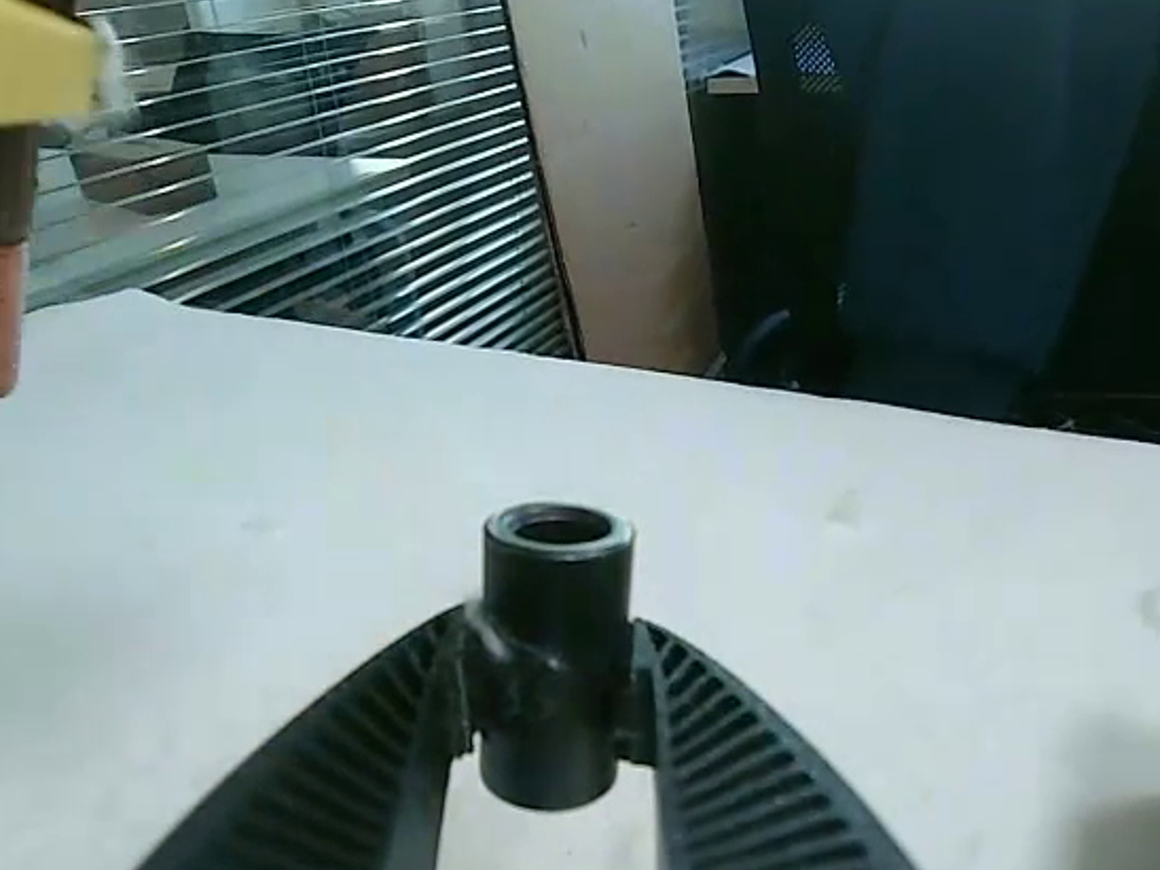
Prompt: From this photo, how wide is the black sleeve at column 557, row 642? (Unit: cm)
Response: Close to 2.2 centimetres.

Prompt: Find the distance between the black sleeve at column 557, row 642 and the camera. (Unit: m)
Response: It's roughly 0.123 metres from the lens.

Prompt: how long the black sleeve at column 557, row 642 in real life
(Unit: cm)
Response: It measures roughly 4.2 centimetres.

